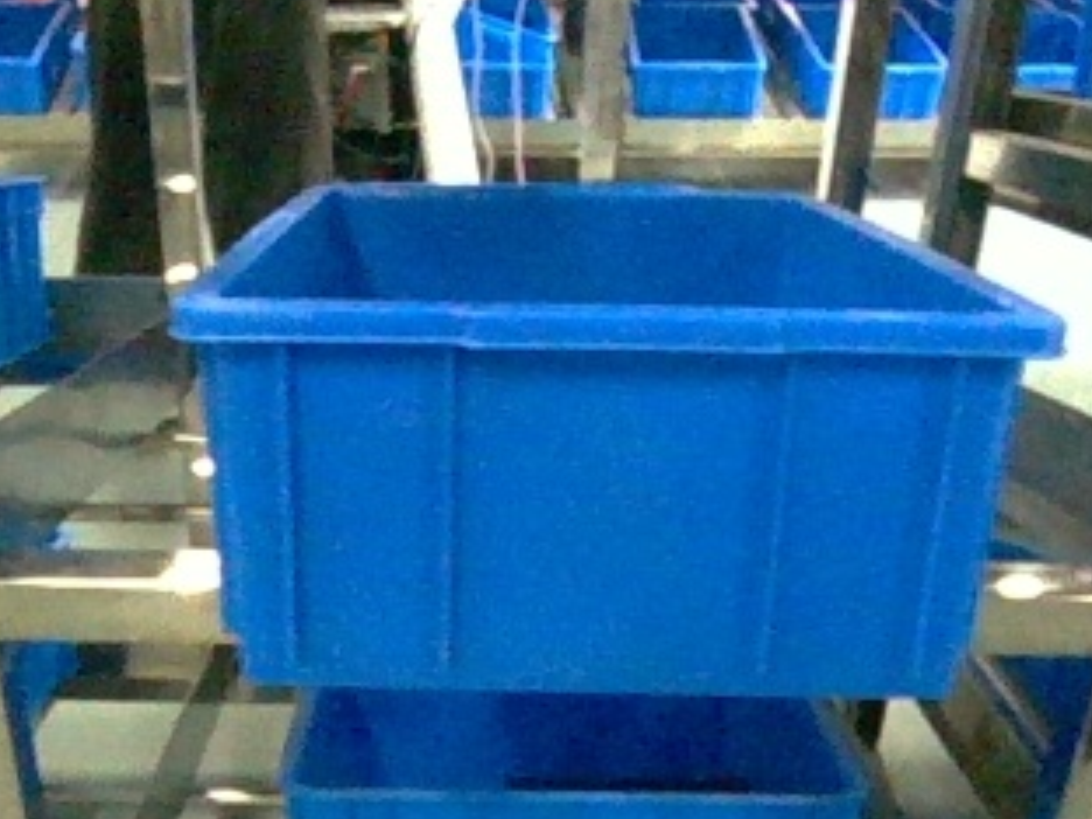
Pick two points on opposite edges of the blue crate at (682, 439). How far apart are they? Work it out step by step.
Real size ≈ 32.3 cm
Edge pixels: (212, 431), (1003, 446)
Size in the image = √((1003 - 212)² + (446 - 431)²) = 791 px
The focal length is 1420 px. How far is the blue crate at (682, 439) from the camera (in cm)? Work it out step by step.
Depth = focal length · real size / size in the image = 1420 · 32.3 / 791 = 58.0 cm
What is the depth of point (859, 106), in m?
1.323
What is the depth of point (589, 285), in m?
0.996
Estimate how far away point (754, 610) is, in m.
0.601
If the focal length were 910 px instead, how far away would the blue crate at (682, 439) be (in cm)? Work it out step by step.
Depth = focal length · real size / size in the image = 910 · 32.3 / 791 = 37.2 cm
